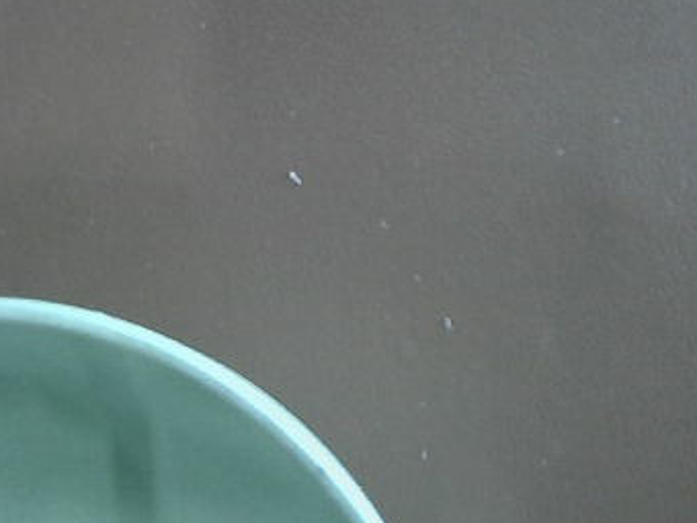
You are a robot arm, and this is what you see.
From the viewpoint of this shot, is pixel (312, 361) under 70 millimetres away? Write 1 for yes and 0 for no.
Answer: 0
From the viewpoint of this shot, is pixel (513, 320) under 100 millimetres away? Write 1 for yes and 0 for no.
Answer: 0
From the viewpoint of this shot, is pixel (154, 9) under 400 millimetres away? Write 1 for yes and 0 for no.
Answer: 1
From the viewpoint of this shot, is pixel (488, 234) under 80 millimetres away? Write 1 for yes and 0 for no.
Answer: 0
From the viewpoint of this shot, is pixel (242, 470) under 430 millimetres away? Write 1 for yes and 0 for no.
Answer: 1
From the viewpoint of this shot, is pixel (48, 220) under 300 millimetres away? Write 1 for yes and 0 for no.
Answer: 1
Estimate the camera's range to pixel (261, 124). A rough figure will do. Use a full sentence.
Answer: Looking through the camera, pixel (261, 124) is about 182 millimetres away.
